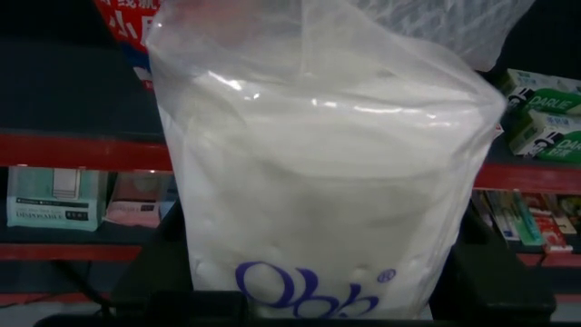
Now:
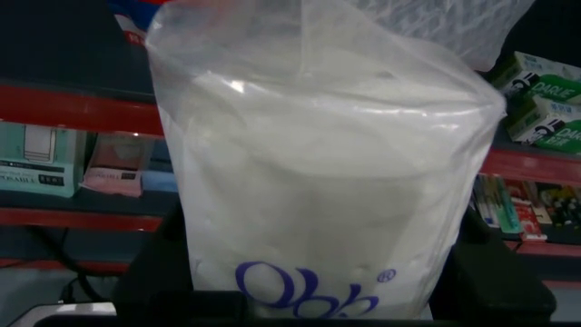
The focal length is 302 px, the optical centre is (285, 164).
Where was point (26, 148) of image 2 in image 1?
[55, 187]
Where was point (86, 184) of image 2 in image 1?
[109, 218]
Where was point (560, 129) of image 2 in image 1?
[560, 141]
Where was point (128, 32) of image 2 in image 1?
[145, 80]
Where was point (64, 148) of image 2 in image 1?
[88, 185]
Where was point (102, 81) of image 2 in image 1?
[122, 126]
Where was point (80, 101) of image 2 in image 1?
[104, 145]
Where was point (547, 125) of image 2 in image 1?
[546, 138]
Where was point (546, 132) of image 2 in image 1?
[545, 144]
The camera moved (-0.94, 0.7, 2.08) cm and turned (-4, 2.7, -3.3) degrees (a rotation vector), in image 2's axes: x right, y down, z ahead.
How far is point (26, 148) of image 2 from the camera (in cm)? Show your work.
Match in image 1: (55, 187)
Lens distortion: small
Corrected for the turn = (55, 187) rotated by (4, -2.7, 3.3) degrees = (32, 152)
Disparity in x = 32 − 26 = 6 px, too small to triangulate
Depth ≈ 60.2 cm
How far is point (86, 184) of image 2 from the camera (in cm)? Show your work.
Match in image 1: (109, 218)
Lens distortion: small
Corrected for the turn = (109, 218) rotated by (4, -2.7, 3.3) degrees = (89, 187)
Disparity in x = 89 − 86 = 3 px, too small to triangulate
Depth ≈ 63.9 cm
